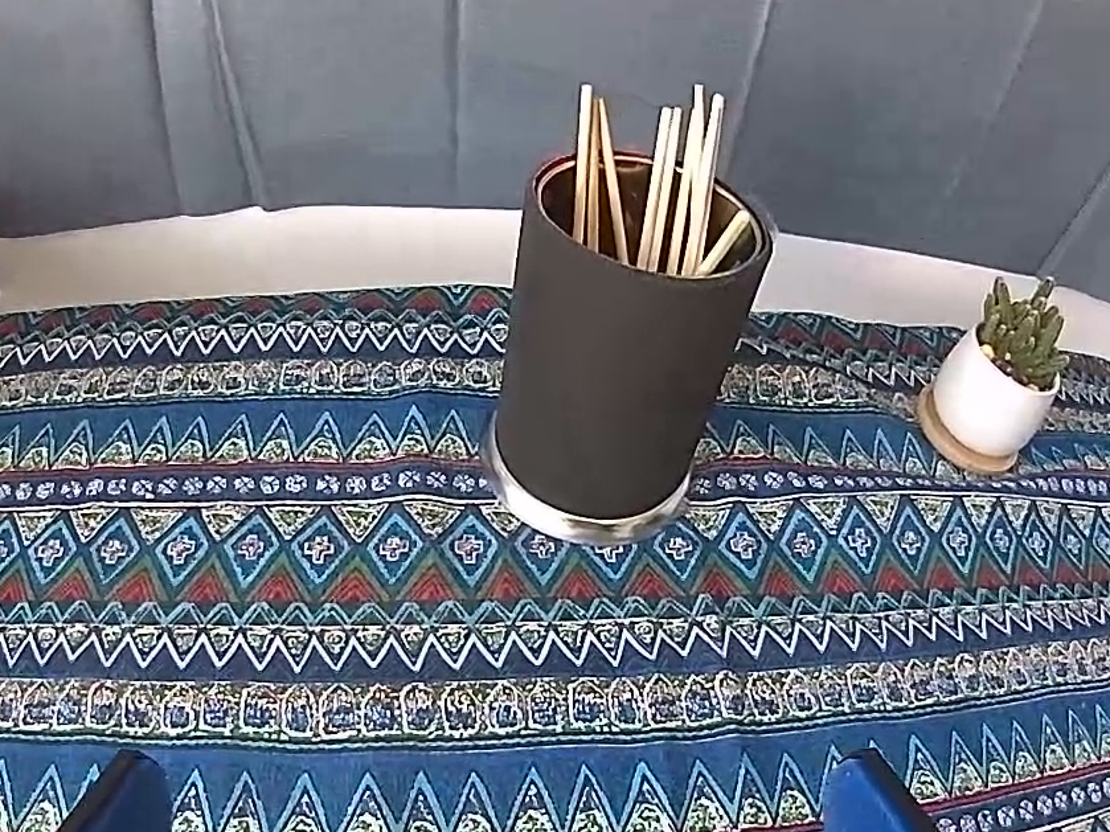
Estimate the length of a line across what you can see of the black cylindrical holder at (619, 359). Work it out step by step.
Actual size ≈ 9.8 cm
Edges: (508, 338), (723, 374)
Size in the image = √((723 - 508)² + (374 - 338)²) = 218 px
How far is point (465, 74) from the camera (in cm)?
48.6
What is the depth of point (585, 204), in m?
0.353
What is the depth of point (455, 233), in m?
0.592
